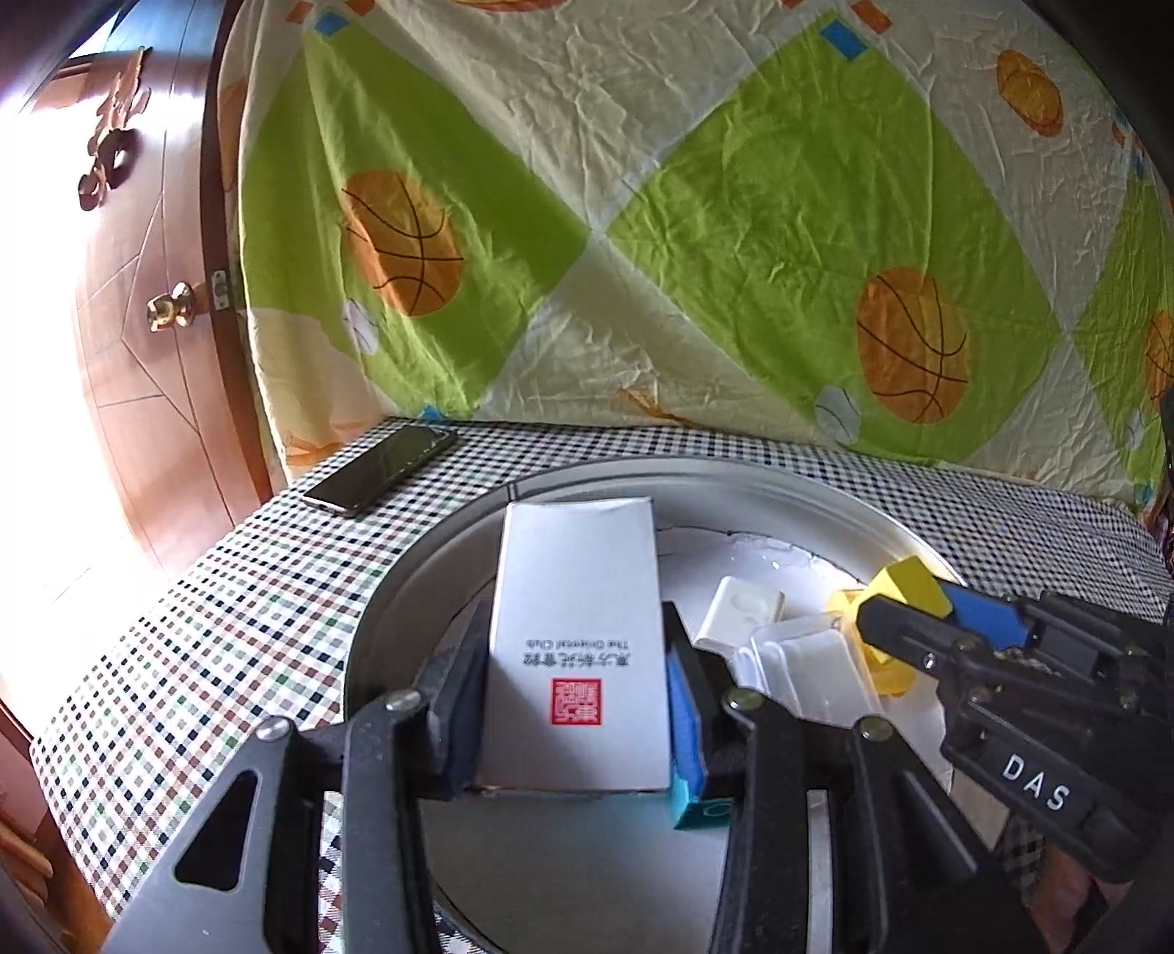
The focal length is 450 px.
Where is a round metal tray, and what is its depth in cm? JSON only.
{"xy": [412, 580], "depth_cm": 19.1}
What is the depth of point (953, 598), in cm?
12.1
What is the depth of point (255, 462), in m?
0.526
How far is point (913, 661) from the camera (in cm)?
10.4
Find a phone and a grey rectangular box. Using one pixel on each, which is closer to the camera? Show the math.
Phone: at (382, 470), depth ≈ 38.1 cm
Grey rectangular box: at (580, 632), depth ≈ 9.8 cm
Comparison: 9.8 < 38.1
Closer: grey rectangular box
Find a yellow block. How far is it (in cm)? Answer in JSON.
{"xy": [907, 584], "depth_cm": 12.4}
